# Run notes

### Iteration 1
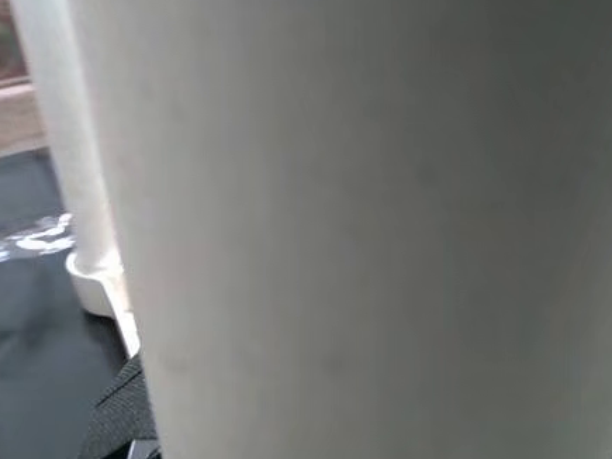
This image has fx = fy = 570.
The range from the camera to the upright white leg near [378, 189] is 1.7 inches.
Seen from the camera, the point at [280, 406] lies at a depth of 2.2 inches.
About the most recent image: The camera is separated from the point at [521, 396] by 2.1 inches.

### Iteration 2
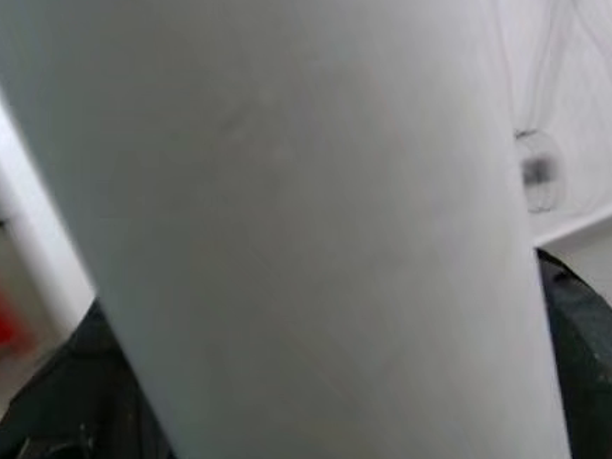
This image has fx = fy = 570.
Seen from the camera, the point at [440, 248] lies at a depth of 2.1 inches.
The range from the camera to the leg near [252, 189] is 1.9 inches.
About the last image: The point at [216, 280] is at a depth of 2.1 inches.
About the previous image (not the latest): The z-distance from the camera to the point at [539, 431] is 2.2 inches.
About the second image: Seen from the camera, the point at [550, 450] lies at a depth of 2.4 inches.
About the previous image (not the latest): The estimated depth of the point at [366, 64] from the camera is 1.6 inches.
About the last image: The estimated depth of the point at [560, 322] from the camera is 2.9 inches.
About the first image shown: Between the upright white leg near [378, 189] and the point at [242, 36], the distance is 0.6 inches.
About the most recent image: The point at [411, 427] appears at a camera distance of 2.1 inches.
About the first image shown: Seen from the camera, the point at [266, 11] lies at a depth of 1.6 inches.
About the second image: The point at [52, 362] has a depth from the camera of 2.8 inches.
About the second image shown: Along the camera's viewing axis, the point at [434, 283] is 2.1 inches out.
